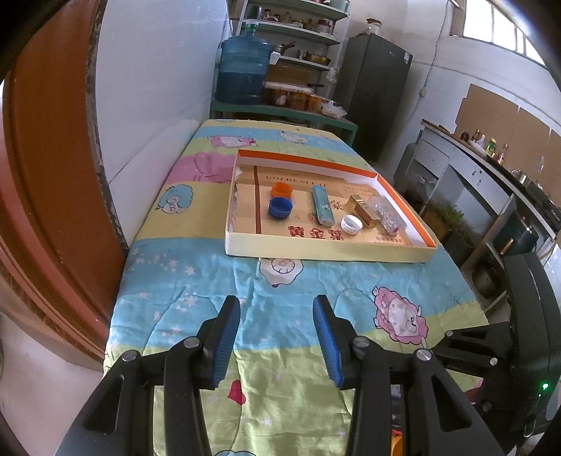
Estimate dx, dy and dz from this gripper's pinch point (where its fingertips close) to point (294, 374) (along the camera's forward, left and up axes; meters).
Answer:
(0.019, -0.014, -0.069)

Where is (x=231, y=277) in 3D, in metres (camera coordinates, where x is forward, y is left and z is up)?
(0.204, 0.045, -0.032)

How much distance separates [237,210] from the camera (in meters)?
0.273

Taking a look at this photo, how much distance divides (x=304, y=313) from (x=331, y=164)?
0.312 metres

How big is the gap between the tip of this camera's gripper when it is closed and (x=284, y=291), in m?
0.076

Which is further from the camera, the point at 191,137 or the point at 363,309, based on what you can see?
the point at 191,137

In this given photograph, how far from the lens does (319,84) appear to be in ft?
5.371

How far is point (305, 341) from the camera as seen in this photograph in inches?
6.77

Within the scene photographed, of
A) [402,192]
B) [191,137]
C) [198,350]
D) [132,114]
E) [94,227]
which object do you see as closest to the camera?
[198,350]

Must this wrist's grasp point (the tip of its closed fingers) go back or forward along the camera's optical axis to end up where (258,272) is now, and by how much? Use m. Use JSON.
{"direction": "forward", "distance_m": 0.084}

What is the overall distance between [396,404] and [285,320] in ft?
0.405

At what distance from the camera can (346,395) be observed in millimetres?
139

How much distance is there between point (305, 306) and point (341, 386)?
0.443 ft

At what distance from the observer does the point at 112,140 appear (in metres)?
0.144

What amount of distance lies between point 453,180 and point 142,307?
1.699 metres

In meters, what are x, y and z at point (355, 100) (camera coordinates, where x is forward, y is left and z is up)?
(1.665, -0.757, 1.403)

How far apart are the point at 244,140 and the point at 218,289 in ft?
1.441

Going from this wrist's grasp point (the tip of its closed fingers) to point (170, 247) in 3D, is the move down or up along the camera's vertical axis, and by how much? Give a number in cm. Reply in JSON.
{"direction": "up", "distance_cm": 3.1}

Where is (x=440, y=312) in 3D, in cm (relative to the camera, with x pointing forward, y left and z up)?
(21.7, -21.7, -9.0)

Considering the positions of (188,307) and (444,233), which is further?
(444,233)

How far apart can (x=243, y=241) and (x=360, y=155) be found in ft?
7.778

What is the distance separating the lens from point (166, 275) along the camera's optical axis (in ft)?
0.625

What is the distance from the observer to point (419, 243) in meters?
0.299

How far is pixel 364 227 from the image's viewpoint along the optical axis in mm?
309

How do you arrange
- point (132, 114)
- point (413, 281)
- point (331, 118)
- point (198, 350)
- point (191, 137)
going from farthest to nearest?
1. point (331, 118)
2. point (191, 137)
3. point (413, 281)
4. point (132, 114)
5. point (198, 350)

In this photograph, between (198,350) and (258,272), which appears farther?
(258,272)

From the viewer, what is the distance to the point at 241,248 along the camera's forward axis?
217 millimetres
